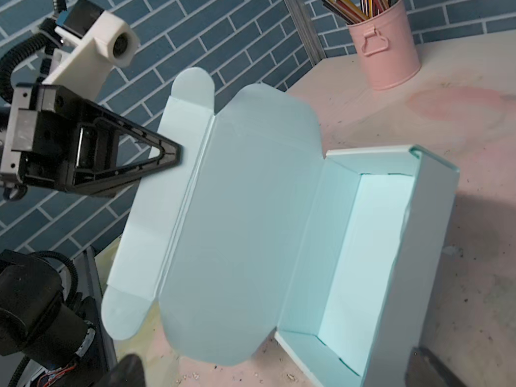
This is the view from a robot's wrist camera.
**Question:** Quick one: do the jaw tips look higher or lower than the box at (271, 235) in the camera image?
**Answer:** Lower

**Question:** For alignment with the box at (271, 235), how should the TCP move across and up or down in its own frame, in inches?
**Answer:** 0.1 right, 3.1 down

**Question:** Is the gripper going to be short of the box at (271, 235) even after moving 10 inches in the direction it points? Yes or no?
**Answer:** No

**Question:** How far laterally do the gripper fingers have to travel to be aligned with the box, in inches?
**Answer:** 0.1 right

